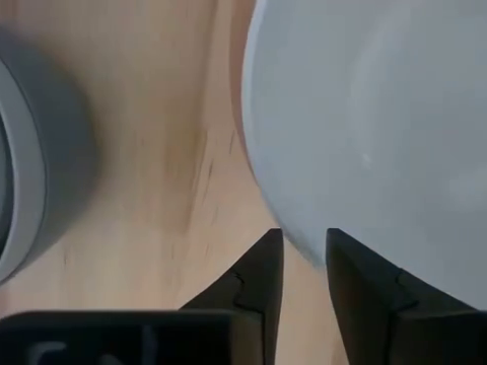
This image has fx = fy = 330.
Q: Sighting down the gripper, is the pale bowl seen at (x=442, y=132) within 4.6cm of that line?
A: no
Q: Tell me how far the end effector's fingertips are from the grey bowl seen at (x=16, y=152).
A: The grey bowl seen at (x=16, y=152) is 13.2cm away.
Q: How far does the TCP still need to travel forward to reach the level of the pale bowl seen at (x=442, y=132)?
A: 8.6cm or so.
